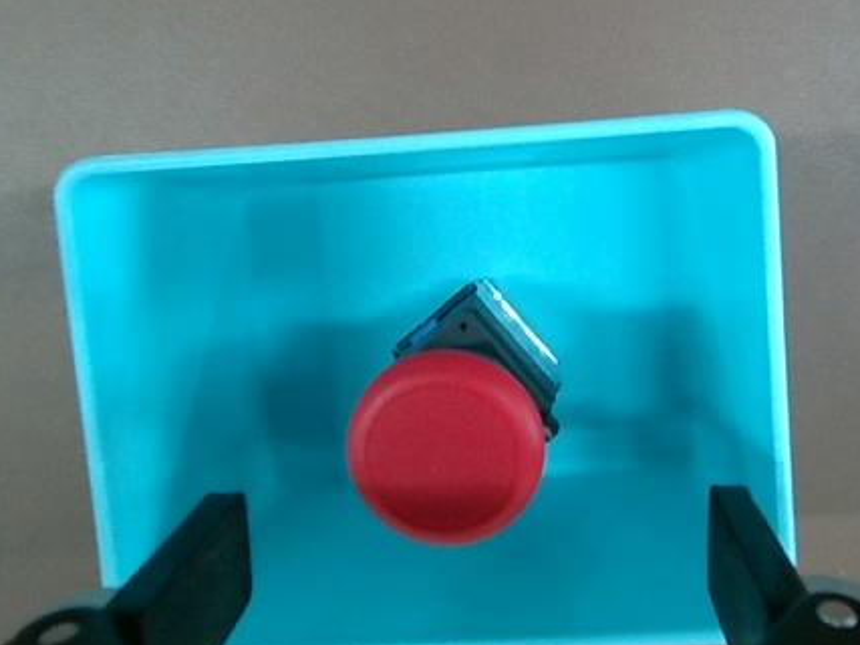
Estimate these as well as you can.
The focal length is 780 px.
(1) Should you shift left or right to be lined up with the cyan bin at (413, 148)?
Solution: Left
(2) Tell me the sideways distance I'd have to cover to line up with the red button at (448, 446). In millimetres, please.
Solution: Left: 6 millimeters
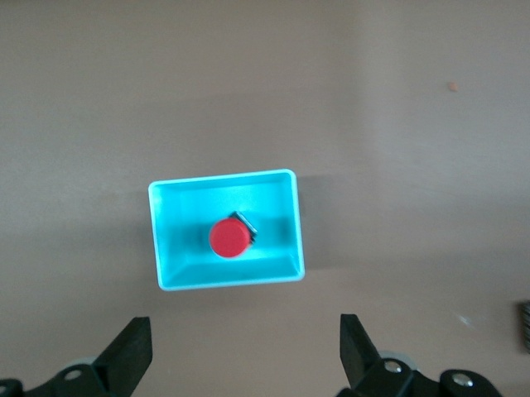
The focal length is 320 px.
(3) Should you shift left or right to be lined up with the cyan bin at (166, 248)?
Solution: Left
